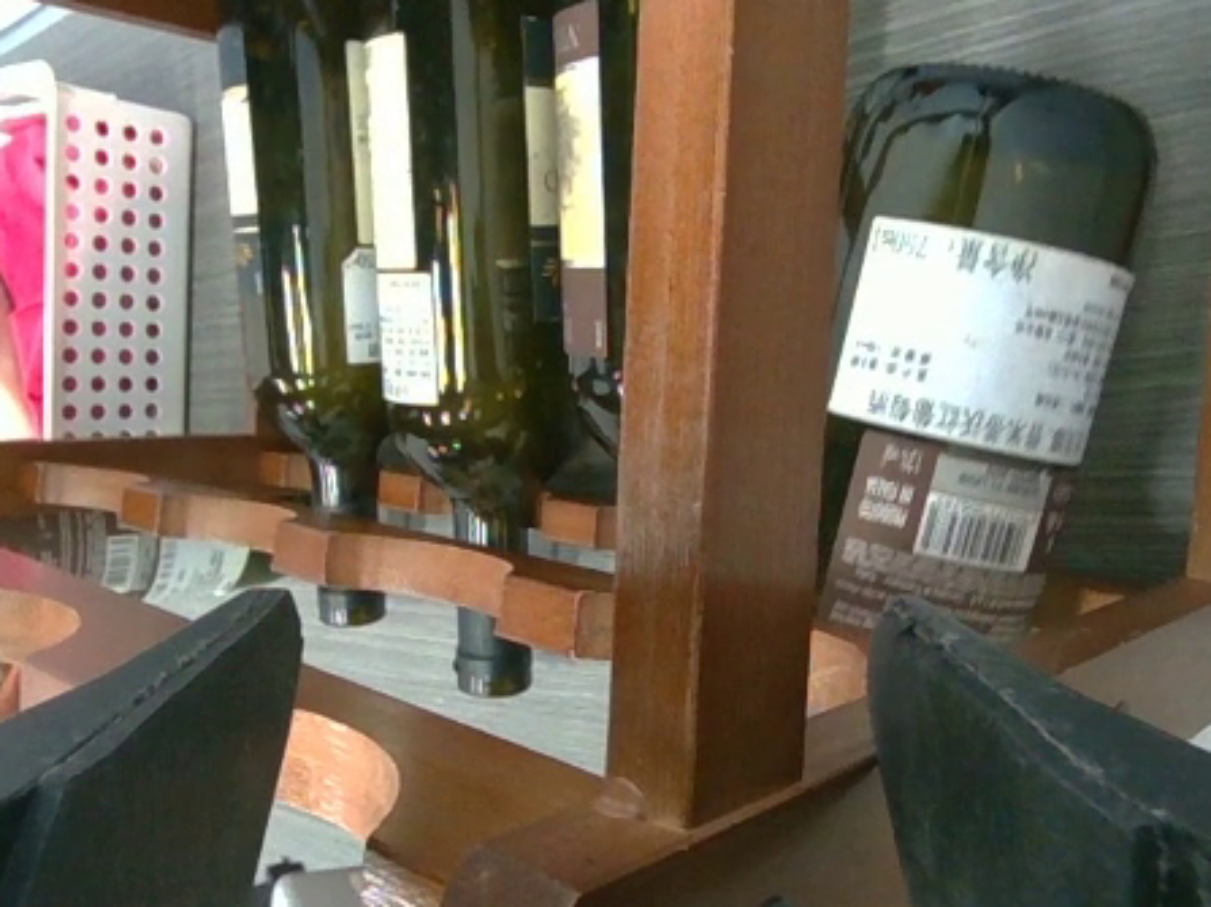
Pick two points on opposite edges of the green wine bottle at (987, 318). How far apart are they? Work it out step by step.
Physical size ≈ 11.0 cm
Endpoints: (971, 563), (1005, 71)
Size in pixels = √((1005 - 971)² + (563 - 71)²) = 493 px
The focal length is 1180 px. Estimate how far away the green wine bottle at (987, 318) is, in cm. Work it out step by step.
Distance = focal length · physical size / size in pixels = 1180 · 11.0 / 493 = 26.3 cm
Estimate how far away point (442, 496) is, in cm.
46.2
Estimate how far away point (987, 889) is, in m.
0.103
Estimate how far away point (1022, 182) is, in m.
0.253
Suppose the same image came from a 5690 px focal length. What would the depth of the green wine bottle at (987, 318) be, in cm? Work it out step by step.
Distance = focal length · physical size / size in pixels = 5690 · 11.0 / 493 = 127.0 cm
